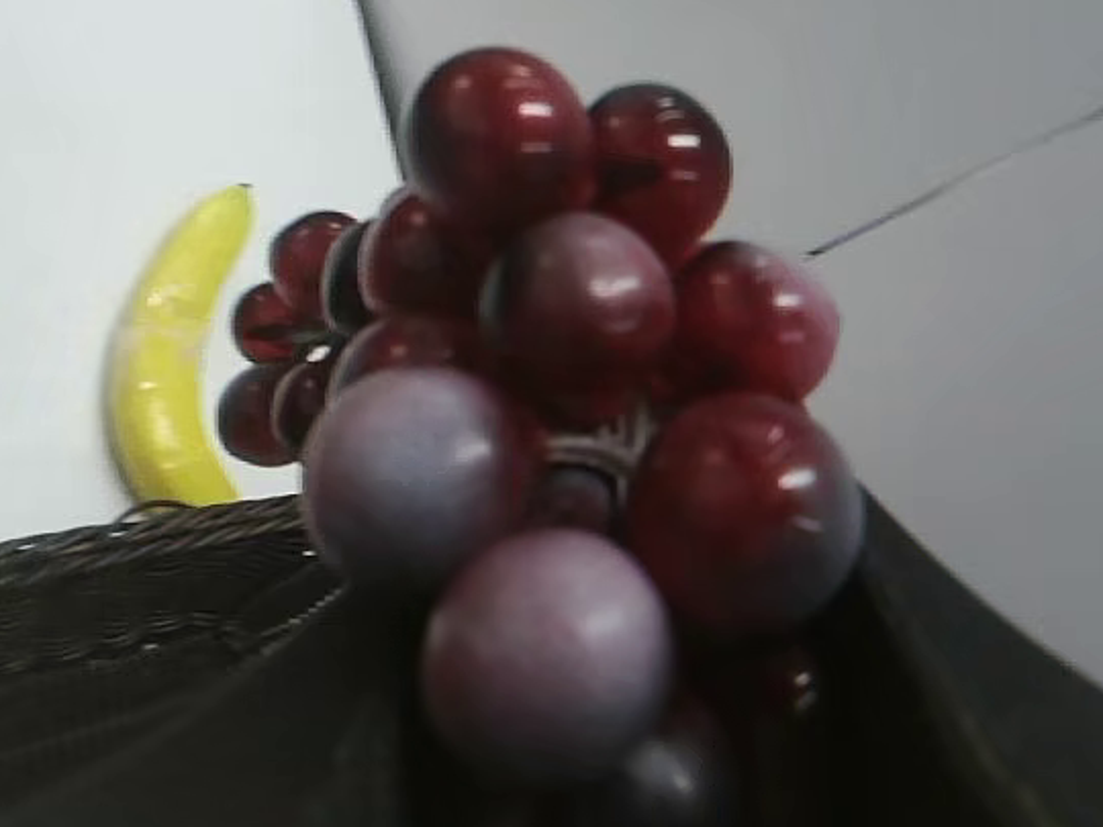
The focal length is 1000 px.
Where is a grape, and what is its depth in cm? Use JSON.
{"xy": [544, 662], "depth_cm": 7.6}
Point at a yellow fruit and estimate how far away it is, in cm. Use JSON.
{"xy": [168, 462], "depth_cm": 44.0}
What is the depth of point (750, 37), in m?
0.588
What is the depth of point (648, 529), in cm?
8.8
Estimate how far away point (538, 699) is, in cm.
7.5
